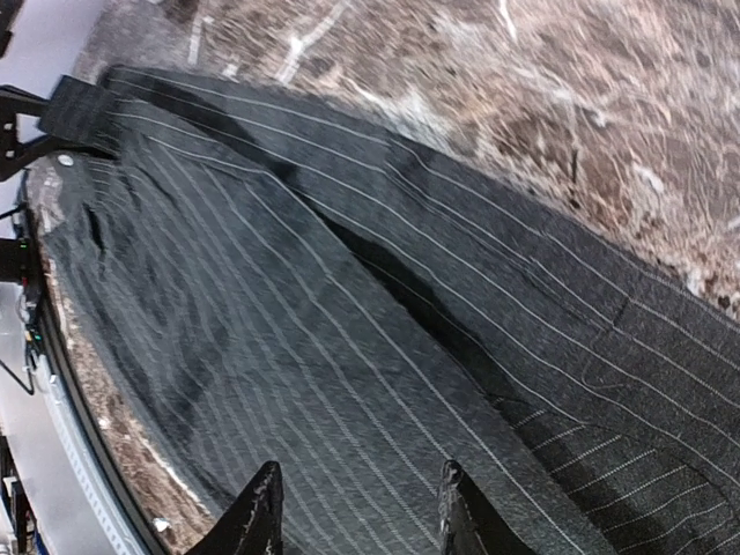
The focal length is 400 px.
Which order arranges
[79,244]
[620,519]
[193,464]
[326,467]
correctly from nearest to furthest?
[620,519] → [326,467] → [193,464] → [79,244]

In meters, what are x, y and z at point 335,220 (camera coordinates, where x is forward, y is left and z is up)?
(0.165, 0.010, 0.024)

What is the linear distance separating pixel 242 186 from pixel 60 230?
0.29m

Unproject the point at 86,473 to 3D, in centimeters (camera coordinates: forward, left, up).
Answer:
(32.6, 30.0, -21.4)

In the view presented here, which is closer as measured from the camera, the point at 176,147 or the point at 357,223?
the point at 357,223

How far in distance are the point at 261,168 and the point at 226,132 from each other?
0.171 feet

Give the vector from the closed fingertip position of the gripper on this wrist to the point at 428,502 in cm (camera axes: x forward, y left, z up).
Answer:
(4.1, -2.6, -3.4)

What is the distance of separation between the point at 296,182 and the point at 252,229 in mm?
31

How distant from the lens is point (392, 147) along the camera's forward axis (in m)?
0.15

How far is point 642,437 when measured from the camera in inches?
4.32

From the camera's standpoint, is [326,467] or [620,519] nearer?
[620,519]

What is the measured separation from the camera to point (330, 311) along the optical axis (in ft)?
0.52

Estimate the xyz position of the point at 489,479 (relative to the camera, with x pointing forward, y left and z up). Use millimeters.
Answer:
(123, -46, -71)

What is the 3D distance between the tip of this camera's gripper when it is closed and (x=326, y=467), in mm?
69

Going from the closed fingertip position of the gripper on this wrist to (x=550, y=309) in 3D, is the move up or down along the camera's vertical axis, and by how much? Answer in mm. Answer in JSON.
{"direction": "up", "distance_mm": 41}

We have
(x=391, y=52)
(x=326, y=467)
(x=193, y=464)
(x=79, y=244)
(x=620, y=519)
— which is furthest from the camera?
(x=79, y=244)

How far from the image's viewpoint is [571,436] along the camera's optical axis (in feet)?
0.40

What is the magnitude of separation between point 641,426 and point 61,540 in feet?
2.41

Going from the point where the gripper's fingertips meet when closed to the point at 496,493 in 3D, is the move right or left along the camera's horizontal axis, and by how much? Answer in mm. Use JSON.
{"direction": "right", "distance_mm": 48}

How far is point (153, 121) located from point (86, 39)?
418mm

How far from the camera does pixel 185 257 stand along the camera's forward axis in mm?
221

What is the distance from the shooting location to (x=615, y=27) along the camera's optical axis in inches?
5.00

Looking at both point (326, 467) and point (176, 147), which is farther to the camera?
point (176, 147)

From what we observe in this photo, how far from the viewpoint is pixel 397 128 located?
17.7cm

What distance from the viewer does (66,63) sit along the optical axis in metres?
0.44

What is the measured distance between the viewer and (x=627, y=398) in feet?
0.37

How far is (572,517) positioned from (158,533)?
0.32m
